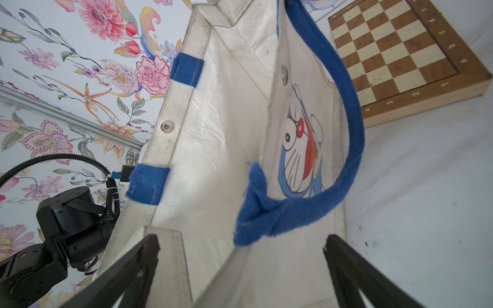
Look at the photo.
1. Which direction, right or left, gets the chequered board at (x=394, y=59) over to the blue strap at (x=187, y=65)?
left
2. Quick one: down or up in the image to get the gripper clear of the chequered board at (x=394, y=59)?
down
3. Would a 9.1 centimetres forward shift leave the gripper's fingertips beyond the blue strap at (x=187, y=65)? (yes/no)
no
